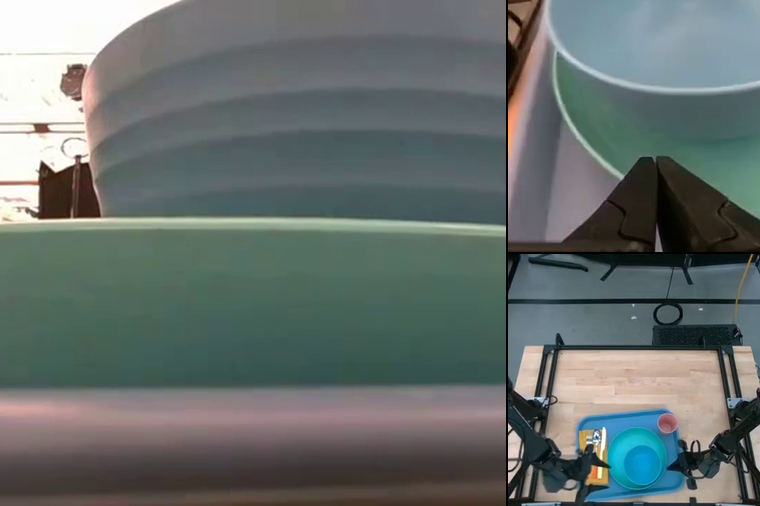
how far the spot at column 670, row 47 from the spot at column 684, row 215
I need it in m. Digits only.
0.163

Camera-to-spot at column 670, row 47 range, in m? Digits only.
0.221

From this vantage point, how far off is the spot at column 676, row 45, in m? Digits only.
0.221

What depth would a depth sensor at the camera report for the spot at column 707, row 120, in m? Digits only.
0.144

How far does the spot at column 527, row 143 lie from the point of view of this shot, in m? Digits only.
0.203

